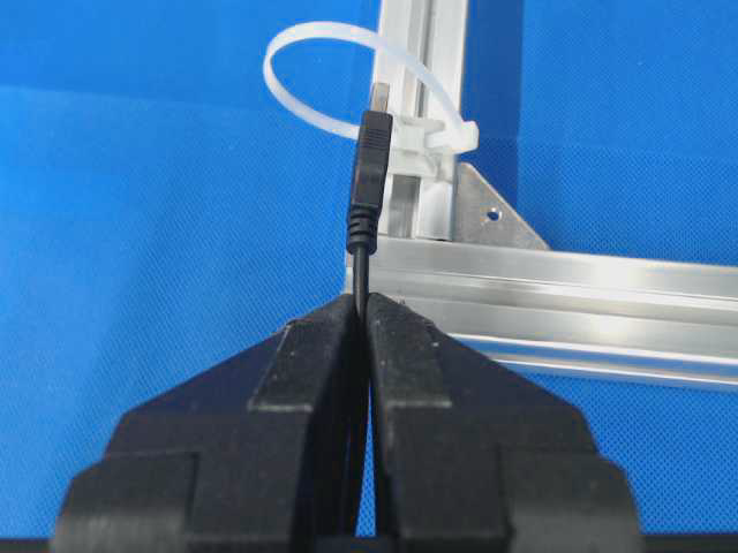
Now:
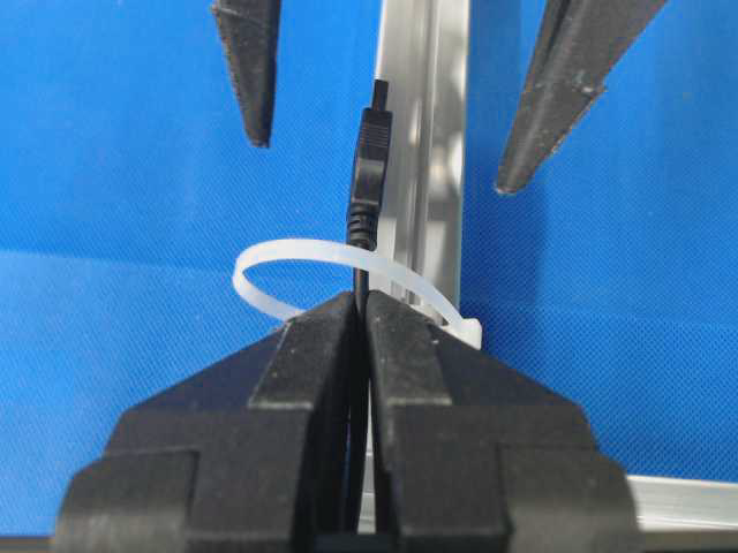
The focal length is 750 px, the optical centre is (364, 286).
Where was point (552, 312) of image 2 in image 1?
[563, 146]
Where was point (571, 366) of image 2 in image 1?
[578, 193]
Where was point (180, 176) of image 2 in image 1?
[217, 31]
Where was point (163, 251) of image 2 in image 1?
[202, 95]
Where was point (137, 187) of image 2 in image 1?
[178, 40]
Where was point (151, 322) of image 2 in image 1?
[191, 155]
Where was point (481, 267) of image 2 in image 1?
[496, 108]
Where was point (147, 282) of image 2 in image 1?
[187, 122]
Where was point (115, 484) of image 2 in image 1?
on the gripper
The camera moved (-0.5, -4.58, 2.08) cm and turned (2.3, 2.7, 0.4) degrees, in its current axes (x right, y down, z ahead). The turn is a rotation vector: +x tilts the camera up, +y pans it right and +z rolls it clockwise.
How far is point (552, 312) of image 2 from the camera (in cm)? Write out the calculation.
Match in image 1: (563, 146)
Lens distortion: small
With the camera's turn undone = (563, 146) rotated by (-2.3, -2.7, -0.4) degrees = (524, 177)
Parallax in y = 177 − 312 = -135 px
Pixels from centre = 177 − 286 = -109 px
Depth = (focal length × move down − pixels from centre × move ahead) / parallax = (750 × (-4.58) − (-109) × 2.08) / (-135) = (-3435 − (-226.72)) / (-135) = -3208.28 / (-135) = 23.8 cm
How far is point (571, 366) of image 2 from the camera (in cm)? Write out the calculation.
Match in image 1: (578, 193)
Lens distortion: small
With the camera's turn undone = (578, 193) rotated by (-2.3, -2.7, -0.4) degrees = (539, 223)
Parallax in y = 223 − 366 = -143 px
Pixels from centre = 223 − 286 = -63 px
Depth = (focal length × move down − pixels from centre × move ahead) / parallax = (750 × (-4.58) − (-63) × 2.08) / (-143) = (-3435 − (-131.04)) / (-143) = -3303.96 / (-143) = 23.1 cm
